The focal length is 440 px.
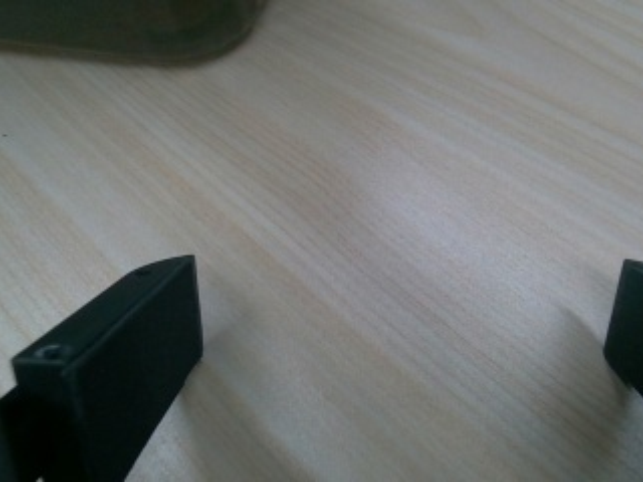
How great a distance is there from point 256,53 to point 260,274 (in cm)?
7.9

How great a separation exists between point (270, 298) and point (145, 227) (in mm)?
39

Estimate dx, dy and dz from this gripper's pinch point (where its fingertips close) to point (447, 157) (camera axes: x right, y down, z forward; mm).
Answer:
(17, -32, 9)

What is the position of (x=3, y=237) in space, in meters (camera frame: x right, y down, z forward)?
(-0.081, -0.001, 0.118)

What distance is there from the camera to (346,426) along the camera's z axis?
0.298 feet

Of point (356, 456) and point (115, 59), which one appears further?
point (115, 59)

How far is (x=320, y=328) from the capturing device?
3.97 inches

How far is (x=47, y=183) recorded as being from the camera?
125 mm

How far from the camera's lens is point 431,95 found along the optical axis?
0.13m

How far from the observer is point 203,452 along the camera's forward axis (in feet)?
0.30

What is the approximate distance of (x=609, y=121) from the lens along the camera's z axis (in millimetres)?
123

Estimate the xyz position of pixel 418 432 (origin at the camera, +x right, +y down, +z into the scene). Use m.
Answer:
(0.020, 0.040, 0.089)

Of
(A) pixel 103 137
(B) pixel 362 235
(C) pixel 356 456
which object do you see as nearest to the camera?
(C) pixel 356 456

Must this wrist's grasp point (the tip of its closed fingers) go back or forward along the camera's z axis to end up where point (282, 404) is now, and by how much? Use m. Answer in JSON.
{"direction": "back", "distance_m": 0.017}

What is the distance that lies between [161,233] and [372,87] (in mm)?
75

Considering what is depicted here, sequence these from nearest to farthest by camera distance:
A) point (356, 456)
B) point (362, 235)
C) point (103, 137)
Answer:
1. point (356, 456)
2. point (362, 235)
3. point (103, 137)

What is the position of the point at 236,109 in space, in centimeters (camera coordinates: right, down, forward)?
(-2.5, -4.0, 13.4)

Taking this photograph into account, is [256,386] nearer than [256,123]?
Yes

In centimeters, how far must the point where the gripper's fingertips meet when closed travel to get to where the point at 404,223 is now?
1.3

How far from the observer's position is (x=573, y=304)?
99mm

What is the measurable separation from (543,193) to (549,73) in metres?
0.05

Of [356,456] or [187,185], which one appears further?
[187,185]

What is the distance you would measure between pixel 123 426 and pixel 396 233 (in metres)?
0.07

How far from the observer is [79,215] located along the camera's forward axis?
12.0 cm

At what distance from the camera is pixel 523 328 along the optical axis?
9.7cm

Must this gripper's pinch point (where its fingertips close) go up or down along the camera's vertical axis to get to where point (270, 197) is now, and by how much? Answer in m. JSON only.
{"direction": "up", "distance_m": 0.020}
